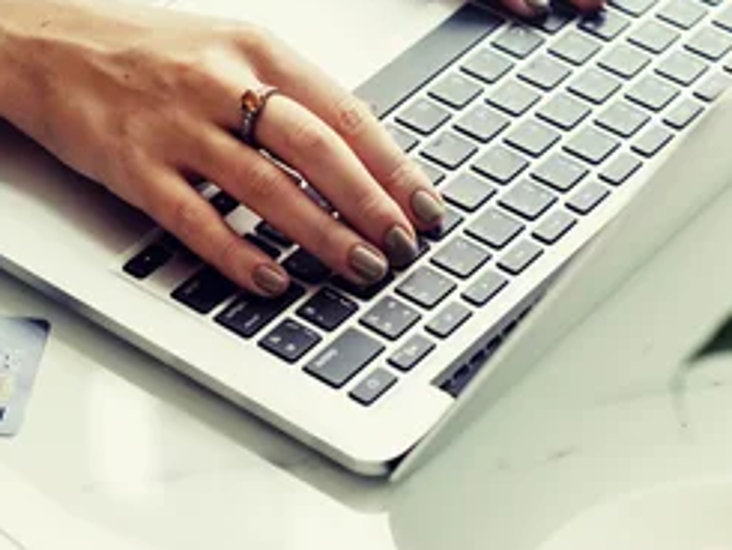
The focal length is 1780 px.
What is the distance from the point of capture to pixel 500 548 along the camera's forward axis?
27.1 inches

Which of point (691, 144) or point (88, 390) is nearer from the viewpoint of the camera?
point (691, 144)

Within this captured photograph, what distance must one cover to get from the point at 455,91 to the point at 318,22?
0.09 meters

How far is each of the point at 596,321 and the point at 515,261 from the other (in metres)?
0.04

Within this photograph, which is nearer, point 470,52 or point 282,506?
point 282,506

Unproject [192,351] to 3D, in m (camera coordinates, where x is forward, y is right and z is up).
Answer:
(0.74, -0.07, -0.03)

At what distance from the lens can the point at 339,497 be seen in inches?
27.7

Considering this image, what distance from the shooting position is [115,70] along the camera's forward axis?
2.71 feet

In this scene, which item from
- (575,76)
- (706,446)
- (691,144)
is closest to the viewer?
(691,144)

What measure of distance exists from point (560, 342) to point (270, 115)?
0.17 meters

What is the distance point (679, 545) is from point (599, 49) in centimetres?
31

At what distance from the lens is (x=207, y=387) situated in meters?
0.74

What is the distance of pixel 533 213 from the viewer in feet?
2.60

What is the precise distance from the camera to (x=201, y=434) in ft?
2.39

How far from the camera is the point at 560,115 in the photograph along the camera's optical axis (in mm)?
844

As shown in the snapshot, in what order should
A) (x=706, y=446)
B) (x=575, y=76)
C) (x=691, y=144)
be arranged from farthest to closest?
(x=575, y=76) > (x=706, y=446) > (x=691, y=144)

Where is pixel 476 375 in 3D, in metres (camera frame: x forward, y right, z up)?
(0.71, 0.04, -0.04)

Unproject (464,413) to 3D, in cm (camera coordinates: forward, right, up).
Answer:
(70, 4, -5)

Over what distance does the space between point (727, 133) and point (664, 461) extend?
0.16 m

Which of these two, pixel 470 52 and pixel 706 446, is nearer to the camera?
pixel 706 446

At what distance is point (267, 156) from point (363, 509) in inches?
7.1

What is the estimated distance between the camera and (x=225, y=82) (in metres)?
0.81

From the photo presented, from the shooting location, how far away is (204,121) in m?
0.80
